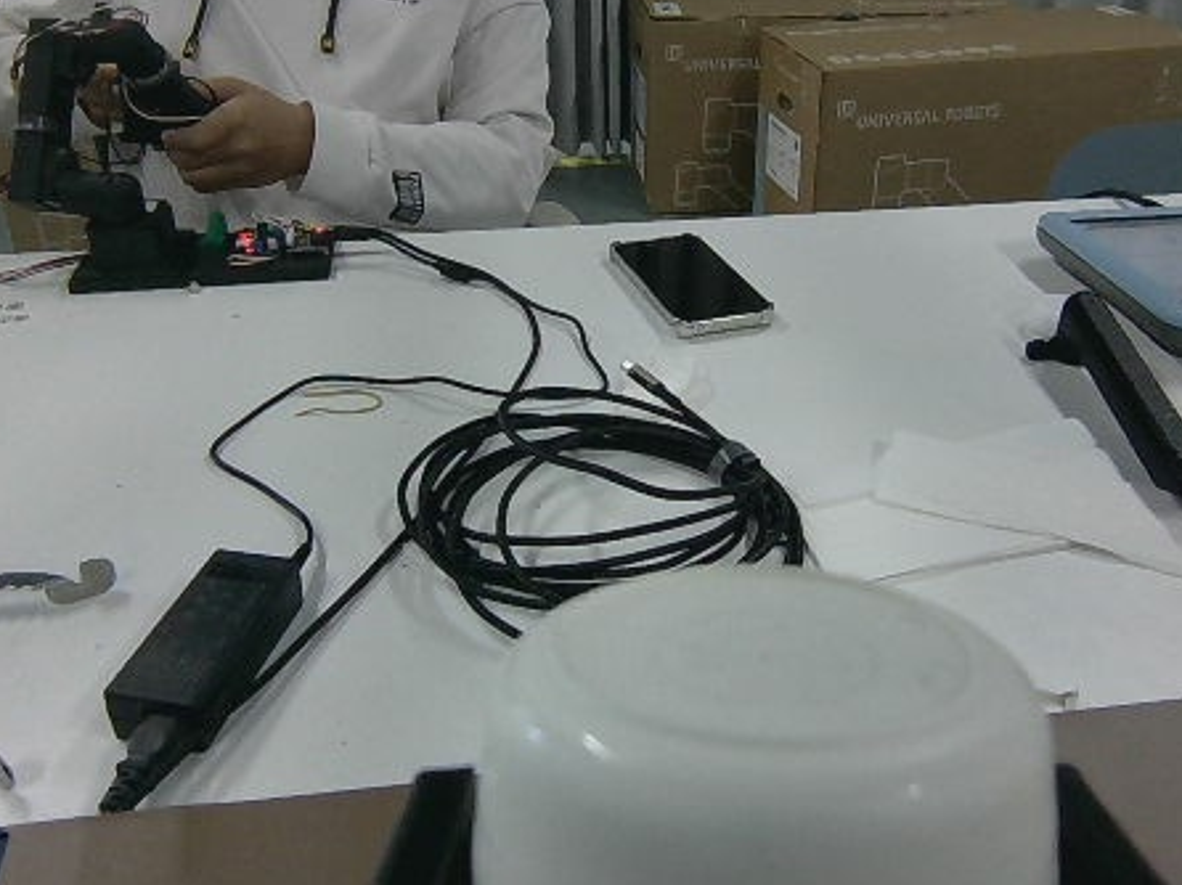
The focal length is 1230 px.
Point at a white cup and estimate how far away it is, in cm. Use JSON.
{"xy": [767, 780], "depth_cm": 10.5}
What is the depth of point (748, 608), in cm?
13.2
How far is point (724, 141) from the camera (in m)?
2.96
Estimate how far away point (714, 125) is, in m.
2.95
